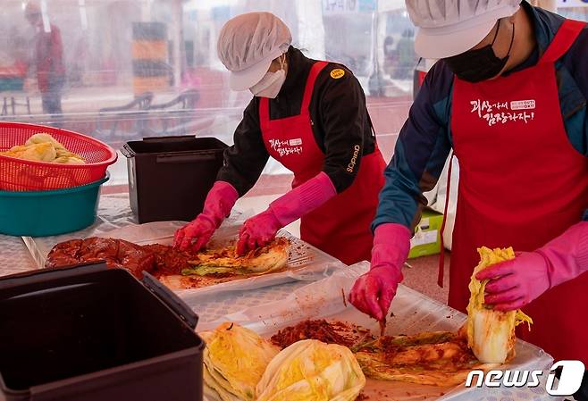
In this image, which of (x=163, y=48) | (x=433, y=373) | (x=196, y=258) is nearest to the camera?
(x=433, y=373)

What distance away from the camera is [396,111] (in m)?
5.84

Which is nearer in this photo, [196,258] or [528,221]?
[528,221]

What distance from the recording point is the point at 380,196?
2354 mm

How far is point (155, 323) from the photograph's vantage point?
3.56 ft

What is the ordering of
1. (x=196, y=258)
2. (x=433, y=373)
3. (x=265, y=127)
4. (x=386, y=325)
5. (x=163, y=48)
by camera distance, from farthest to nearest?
(x=163, y=48) → (x=265, y=127) → (x=196, y=258) → (x=386, y=325) → (x=433, y=373)

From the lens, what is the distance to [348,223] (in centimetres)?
301

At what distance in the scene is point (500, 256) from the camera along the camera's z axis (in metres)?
1.72

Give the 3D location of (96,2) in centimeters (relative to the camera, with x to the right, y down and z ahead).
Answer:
(-147, -147, 451)

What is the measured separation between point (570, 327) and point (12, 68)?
4.03m

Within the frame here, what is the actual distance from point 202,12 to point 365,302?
3484mm

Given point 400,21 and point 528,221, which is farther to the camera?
point 400,21

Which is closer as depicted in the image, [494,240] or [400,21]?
[494,240]

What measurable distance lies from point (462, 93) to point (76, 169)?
5.60 feet

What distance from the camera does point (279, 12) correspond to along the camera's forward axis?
16.1 feet

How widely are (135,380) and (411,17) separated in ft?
5.03

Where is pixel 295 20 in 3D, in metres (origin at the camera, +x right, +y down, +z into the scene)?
(0.01, -1.49, 5.02)

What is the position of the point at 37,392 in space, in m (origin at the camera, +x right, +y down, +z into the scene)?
(-0.34, 0.26, 0.81)

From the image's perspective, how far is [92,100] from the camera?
15.4ft

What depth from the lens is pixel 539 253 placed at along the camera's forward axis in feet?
5.85

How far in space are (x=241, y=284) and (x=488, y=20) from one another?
4.00ft

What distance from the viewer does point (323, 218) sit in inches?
119

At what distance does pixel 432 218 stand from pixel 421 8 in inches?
158
